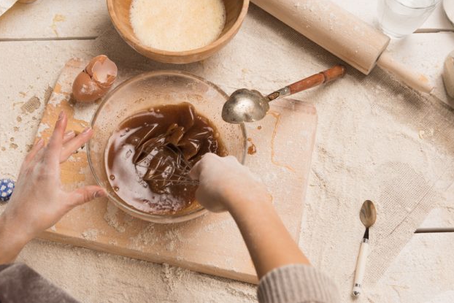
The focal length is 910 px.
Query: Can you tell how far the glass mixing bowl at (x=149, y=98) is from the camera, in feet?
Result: I'd estimate 4.5 feet.
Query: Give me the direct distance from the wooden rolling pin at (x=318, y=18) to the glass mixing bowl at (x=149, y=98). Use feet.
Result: Approximately 1.0 feet.
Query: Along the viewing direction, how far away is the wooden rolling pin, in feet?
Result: Looks like 4.7 feet.
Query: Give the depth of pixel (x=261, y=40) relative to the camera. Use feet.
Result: Depth: 4.8 feet.
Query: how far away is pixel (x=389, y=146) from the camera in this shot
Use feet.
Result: About 4.5 feet from the camera.
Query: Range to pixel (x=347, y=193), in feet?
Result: Maybe 4.4 feet.
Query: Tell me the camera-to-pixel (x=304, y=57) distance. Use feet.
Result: It's roughly 4.8 feet from the lens.
